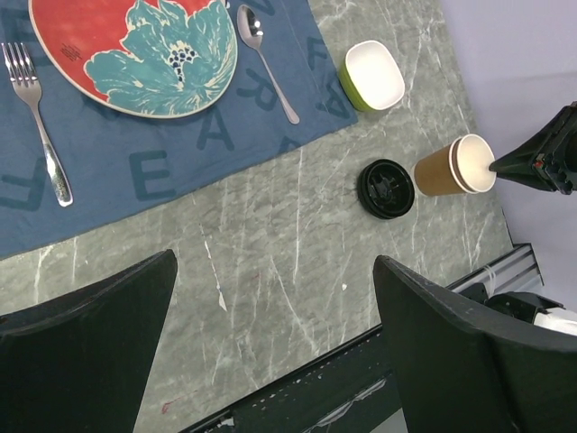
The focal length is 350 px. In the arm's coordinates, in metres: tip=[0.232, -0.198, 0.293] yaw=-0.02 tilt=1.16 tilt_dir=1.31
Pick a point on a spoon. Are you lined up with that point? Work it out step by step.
Spoon: pixel (249, 24)
Spot straight below the gripper: (160, 279)
Offset right in the picture: about 0.079 m
Offset up in the picture: about 0.341 m
Picture right, in the arm's axes = (cos(yaw), sin(yaw)) = (cos(-0.02), sin(-0.02)) = (1.000, -0.020)
Picture up, in the arm's axes = (-sin(yaw), cos(yaw)) = (0.020, 1.000)
Move = offset right * picture right + offset up * picture up = 0.079 * (1.000, -0.020) + 0.341 * (0.020, 1.000) = (0.086, 0.339) m
Target = tip + move = (0.232, -0.198) + (0.086, 0.339) = (0.318, 0.141) m
Length of the move = sqrt(0.086^2 + 0.339^2) = 0.350 m
Lined up (within 0.02 m)? 0.350 >= 0.02, so no
